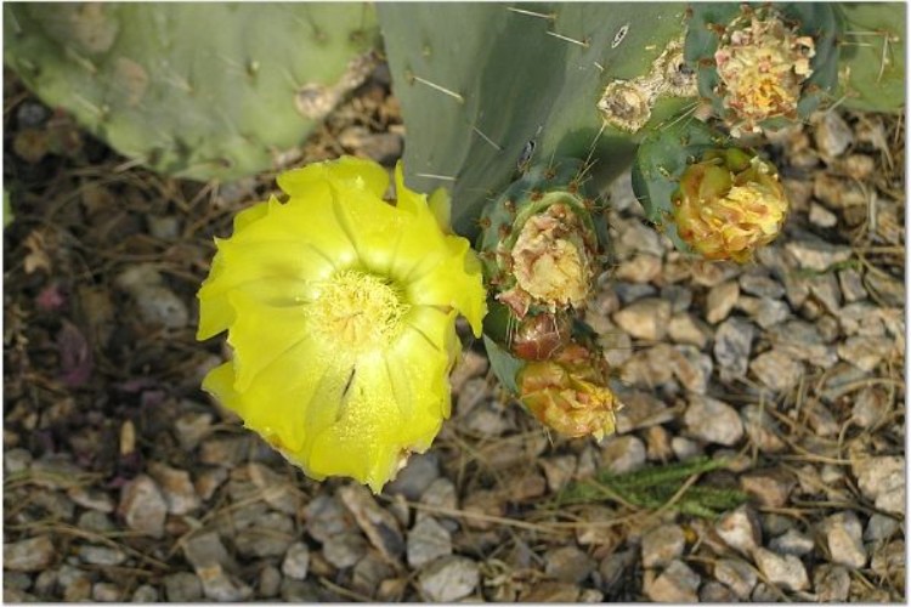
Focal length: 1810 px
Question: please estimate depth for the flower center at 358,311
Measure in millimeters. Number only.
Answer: 473

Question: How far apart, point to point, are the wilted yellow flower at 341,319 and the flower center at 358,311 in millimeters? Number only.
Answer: 5

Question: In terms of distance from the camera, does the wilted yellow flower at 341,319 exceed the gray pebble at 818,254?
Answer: Nope.

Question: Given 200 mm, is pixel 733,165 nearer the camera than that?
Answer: Nope.

